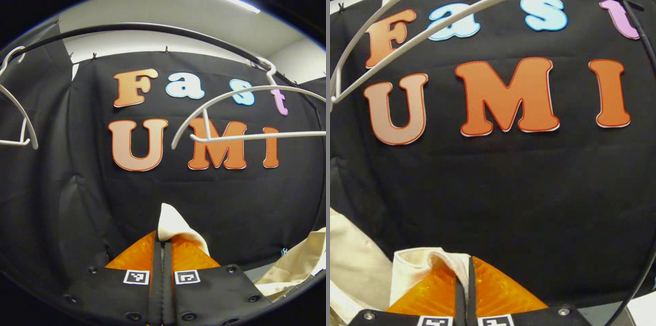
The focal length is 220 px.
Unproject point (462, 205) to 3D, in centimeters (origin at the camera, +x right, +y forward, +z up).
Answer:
(-13.0, 91.6, -20.6)

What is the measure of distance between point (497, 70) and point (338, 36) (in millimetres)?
961

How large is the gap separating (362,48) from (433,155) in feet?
2.557

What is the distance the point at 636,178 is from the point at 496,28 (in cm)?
95.5

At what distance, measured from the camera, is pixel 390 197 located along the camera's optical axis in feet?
3.159

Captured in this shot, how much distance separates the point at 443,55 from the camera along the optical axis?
815 mm

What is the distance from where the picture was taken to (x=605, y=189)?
32.79 inches

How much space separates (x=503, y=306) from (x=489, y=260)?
38.72 inches

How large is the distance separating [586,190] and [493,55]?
0.731 m

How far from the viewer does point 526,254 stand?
925 mm

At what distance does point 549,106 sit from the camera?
80.2 cm

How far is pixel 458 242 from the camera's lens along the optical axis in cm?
95.4

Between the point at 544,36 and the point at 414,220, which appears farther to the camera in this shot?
the point at 414,220

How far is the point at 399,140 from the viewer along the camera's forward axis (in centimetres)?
90.2

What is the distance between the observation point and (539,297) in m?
0.940

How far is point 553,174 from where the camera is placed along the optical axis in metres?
0.846

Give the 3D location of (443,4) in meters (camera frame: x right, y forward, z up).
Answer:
(-0.210, 0.800, 0.914)

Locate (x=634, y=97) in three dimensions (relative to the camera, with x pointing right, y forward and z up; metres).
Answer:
(0.635, 0.756, 0.306)

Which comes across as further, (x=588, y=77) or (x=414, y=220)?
(x=414, y=220)

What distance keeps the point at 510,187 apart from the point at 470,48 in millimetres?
682
